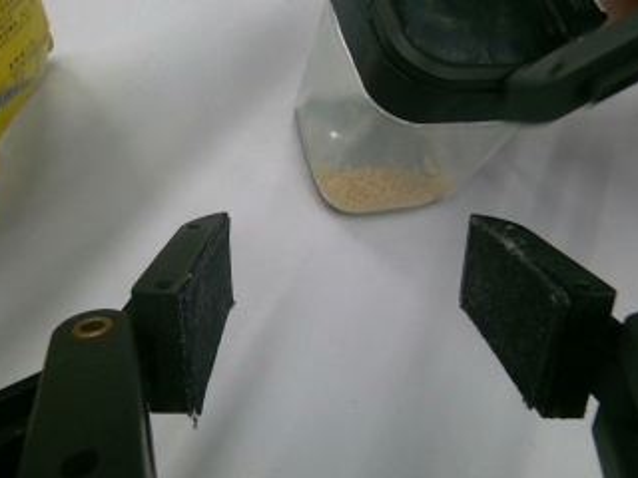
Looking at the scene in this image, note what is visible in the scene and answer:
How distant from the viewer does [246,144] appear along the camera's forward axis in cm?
20.1

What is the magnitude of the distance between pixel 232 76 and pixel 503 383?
0.624 ft

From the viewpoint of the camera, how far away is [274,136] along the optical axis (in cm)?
20.7

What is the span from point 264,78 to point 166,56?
4.9 cm

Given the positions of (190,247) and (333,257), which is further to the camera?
(333,257)

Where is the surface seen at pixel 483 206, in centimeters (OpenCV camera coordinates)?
(8.4, -1.7, 22.4)

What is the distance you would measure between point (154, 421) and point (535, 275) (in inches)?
4.99

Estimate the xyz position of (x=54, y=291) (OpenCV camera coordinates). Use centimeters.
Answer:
(-9.6, 1.9, 15.3)

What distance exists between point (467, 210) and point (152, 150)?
15.3 centimetres

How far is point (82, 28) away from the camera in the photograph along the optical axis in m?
0.206

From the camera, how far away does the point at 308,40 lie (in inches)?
9.49

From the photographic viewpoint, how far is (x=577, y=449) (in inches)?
7.13

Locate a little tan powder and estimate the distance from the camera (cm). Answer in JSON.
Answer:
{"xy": [377, 186], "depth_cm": 20.0}

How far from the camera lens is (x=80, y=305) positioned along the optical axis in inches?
6.05

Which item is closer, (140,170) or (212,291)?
(212,291)

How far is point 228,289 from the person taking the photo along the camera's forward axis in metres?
0.107

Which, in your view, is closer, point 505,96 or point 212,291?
point 212,291

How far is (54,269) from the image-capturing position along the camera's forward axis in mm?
156
